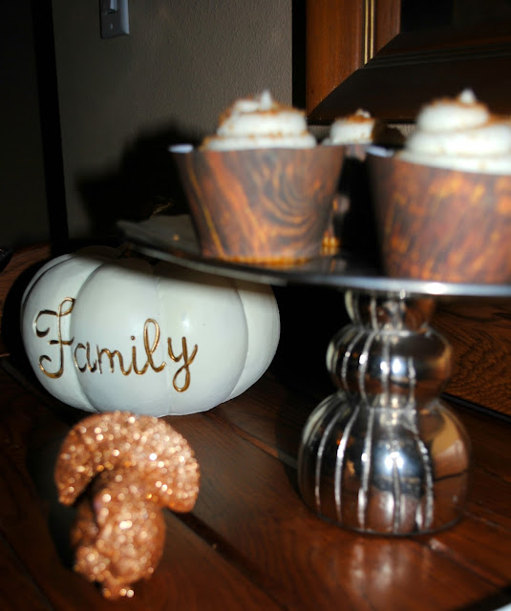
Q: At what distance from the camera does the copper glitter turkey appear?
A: 47.3 cm
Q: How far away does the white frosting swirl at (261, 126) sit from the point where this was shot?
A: 49.4 cm
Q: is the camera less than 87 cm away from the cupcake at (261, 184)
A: yes
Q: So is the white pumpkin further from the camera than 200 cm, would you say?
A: no
